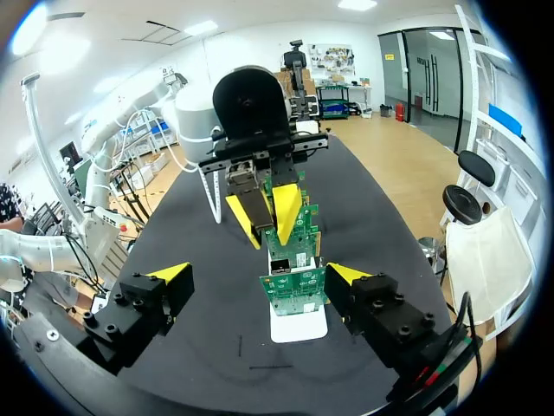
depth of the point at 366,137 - 248.4 cm
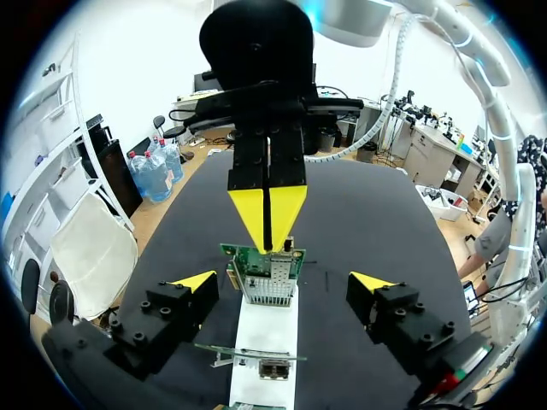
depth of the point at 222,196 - 40.2 cm
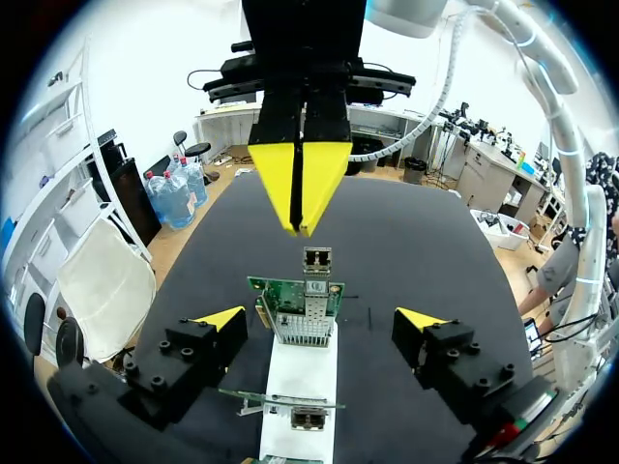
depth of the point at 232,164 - 236.3 cm
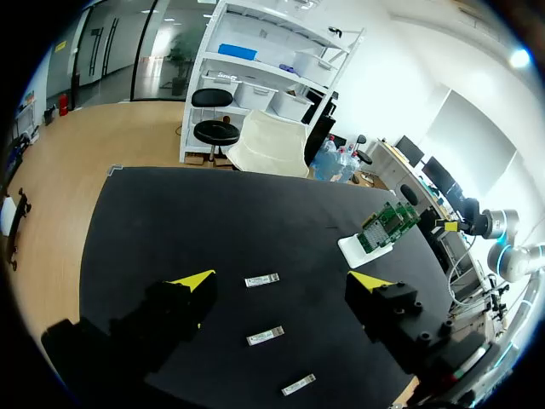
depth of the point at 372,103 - 206.2 cm
